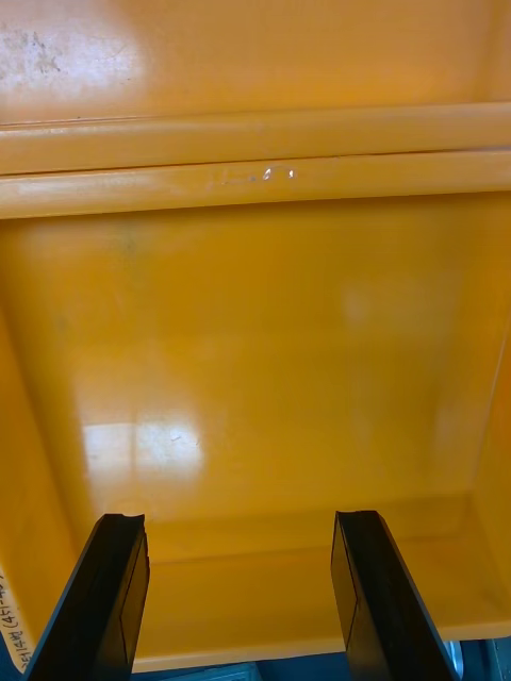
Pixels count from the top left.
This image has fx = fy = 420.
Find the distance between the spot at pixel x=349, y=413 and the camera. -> 10.9 inches
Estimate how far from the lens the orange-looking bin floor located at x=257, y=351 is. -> 10.0 inches
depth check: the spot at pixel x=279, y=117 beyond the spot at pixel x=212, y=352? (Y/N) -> N
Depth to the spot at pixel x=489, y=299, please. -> 9.8 inches
